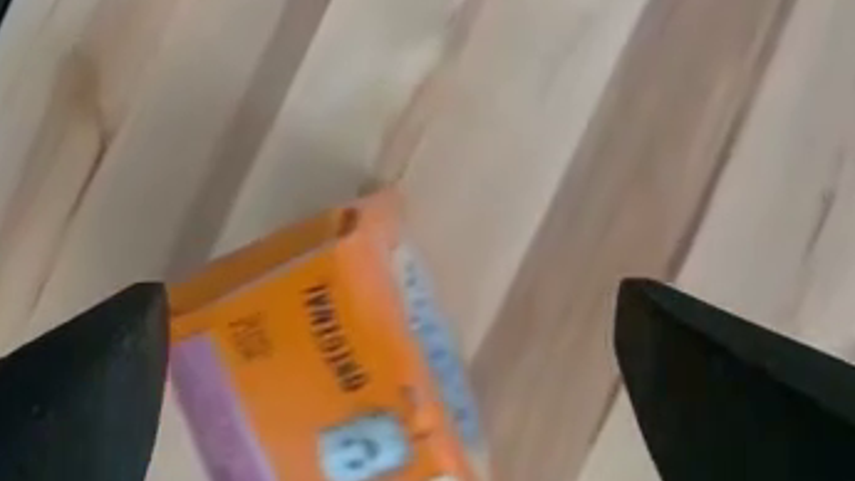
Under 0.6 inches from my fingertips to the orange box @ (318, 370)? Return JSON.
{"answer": false}
